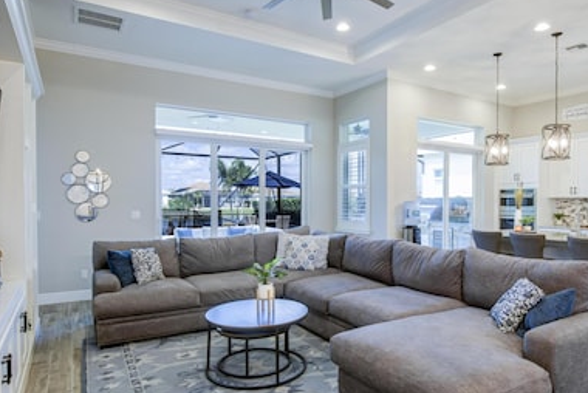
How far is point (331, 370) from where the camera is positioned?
3.19 metres

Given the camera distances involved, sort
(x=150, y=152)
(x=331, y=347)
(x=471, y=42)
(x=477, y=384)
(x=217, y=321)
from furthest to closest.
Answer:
1. (x=150, y=152)
2. (x=471, y=42)
3. (x=217, y=321)
4. (x=331, y=347)
5. (x=477, y=384)

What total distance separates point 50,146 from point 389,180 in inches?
180

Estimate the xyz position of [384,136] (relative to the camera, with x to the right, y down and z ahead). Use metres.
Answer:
(1.44, -0.91, 6.31)

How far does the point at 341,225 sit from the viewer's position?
24.2 ft

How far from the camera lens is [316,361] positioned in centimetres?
340

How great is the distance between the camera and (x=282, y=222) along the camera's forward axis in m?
7.18

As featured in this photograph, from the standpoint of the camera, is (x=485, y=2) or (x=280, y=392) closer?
(x=280, y=392)

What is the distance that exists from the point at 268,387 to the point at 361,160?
4701 millimetres

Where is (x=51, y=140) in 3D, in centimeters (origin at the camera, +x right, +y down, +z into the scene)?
(-299, -69, 550)

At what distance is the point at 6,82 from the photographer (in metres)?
3.38

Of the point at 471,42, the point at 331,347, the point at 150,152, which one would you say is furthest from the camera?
the point at 150,152

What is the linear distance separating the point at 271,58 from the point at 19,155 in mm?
3392

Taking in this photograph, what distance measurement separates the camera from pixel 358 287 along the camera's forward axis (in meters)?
4.10

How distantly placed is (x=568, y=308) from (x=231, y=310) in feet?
8.01

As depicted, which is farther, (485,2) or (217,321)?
(485,2)

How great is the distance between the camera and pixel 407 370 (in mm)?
2069

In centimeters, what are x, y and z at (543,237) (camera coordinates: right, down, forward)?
(266, 44, 409)

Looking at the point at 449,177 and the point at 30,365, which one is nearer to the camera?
the point at 30,365

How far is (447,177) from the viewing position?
719 centimetres

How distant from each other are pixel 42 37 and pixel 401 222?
5.36 m

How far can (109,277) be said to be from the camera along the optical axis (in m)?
4.11

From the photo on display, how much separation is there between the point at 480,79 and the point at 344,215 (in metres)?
3.19
